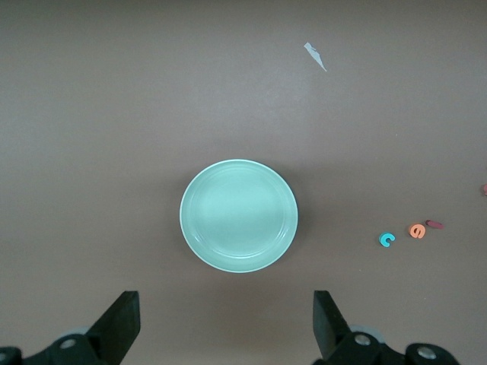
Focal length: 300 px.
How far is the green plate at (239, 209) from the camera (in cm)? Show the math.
Physical size ~ 19.7 cm
Edge pixels: (197, 174), (279, 256)
Size in the image = sqrt((279 - 197)**2 + (256 - 174)**2) = 116 px
Depth = focal length * physical size / size in the image = 300 * 19.7 / 116 = 50.9 cm
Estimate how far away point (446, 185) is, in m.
0.497
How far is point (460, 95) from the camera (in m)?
0.470
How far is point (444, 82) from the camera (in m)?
0.467
